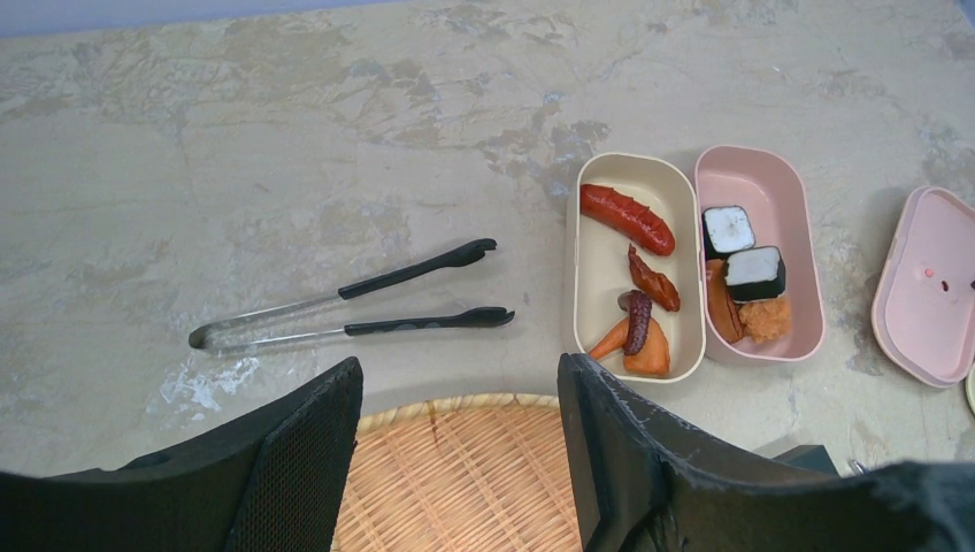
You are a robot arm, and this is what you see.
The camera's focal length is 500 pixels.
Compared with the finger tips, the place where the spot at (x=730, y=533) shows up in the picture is lower.
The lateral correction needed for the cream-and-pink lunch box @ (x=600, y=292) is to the right.
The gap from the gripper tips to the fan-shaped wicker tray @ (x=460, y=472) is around 22.5 centimeters.
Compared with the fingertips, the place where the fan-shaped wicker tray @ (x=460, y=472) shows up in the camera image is lower.
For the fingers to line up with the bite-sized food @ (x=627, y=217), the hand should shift 11.9 centimeters right.
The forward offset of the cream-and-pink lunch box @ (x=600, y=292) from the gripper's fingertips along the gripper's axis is 18.5 centimeters.
